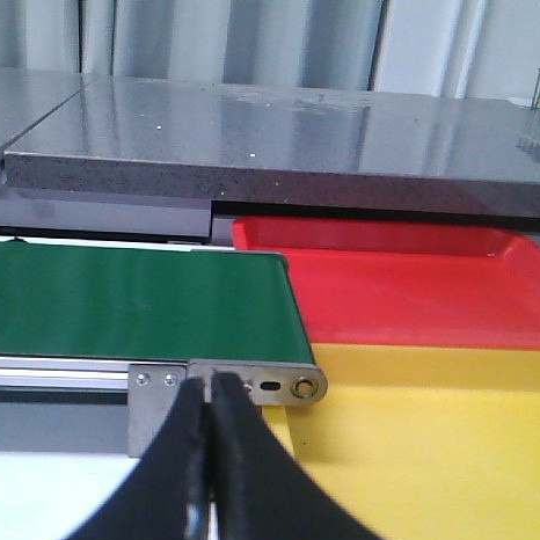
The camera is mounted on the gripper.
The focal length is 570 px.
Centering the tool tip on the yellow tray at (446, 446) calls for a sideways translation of 14.9 centimetres to the right.
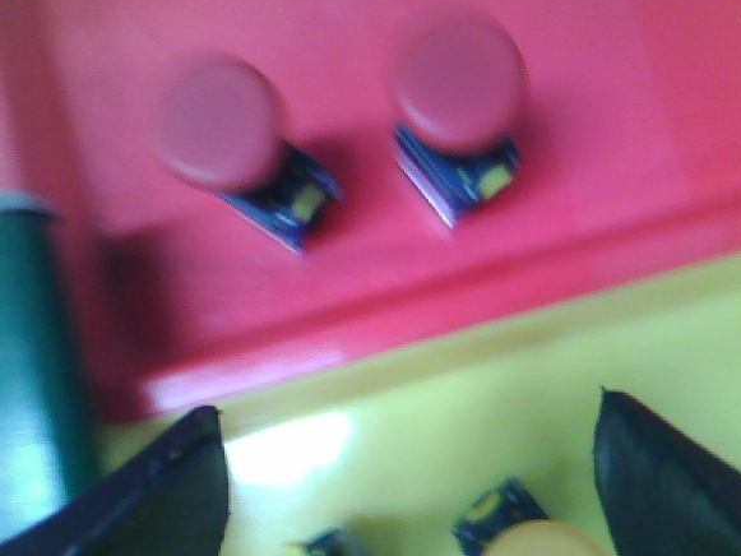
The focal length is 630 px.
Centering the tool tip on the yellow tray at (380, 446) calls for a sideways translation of 1.3 centimetres to the left.
